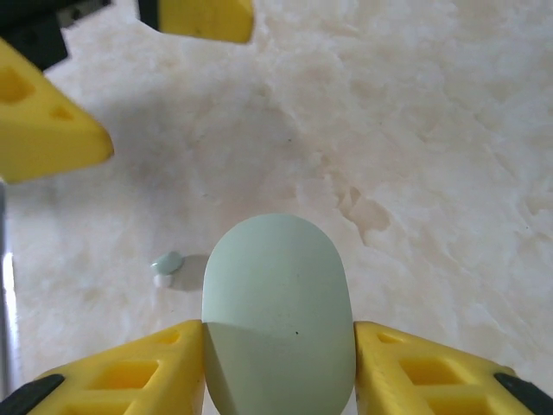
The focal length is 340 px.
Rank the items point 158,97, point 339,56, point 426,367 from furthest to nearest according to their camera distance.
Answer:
1. point 158,97
2. point 339,56
3. point 426,367

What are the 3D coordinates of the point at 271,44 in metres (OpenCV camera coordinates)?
(-0.005, -0.164, 0.333)

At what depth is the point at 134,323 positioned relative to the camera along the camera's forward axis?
244 mm

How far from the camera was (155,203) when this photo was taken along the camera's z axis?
283mm

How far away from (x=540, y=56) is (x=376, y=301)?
9.38 inches

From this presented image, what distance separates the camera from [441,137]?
257mm

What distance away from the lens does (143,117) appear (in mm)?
326

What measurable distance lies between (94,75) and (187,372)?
38.9 centimetres

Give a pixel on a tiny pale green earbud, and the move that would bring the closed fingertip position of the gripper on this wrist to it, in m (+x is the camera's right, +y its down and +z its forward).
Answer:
(166, 264), offset (-0.081, 0.003, 0.153)

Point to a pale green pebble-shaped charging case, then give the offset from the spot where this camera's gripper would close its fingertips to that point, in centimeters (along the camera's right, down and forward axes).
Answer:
(276,295), offset (-0.1, -1.4, -0.5)

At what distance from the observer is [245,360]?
0.272 ft

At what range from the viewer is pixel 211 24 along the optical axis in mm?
165

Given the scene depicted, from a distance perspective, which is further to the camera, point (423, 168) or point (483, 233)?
point (423, 168)

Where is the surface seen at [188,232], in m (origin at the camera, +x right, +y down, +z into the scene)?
(-0.069, 0.016, 0.266)

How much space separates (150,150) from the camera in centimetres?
30.7

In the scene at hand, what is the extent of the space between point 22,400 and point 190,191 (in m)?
0.23

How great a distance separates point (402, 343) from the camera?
7.6cm

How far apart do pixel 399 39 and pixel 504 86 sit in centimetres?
9.7

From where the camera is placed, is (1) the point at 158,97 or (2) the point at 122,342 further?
(1) the point at 158,97
